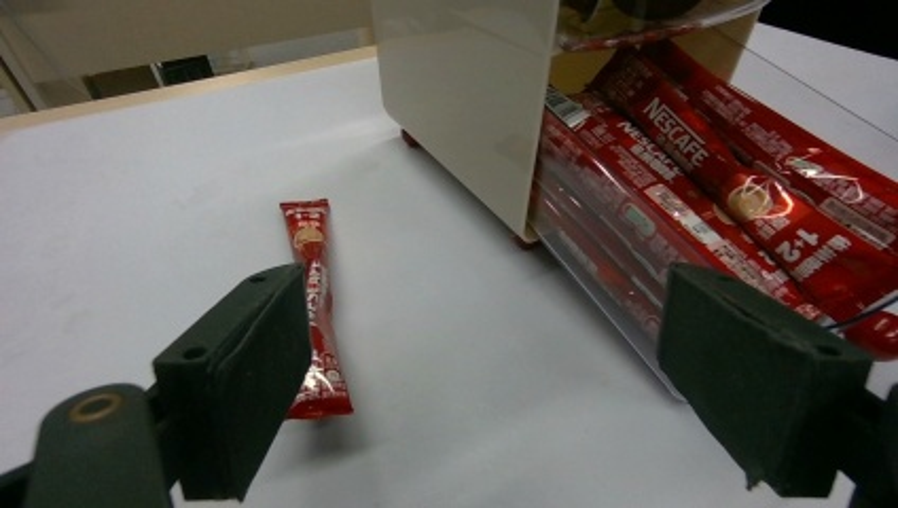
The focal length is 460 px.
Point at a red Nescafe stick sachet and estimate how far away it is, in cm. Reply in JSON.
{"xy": [843, 271], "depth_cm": 15.7}
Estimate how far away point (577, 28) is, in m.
0.17
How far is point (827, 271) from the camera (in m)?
0.16
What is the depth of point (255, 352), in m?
0.07
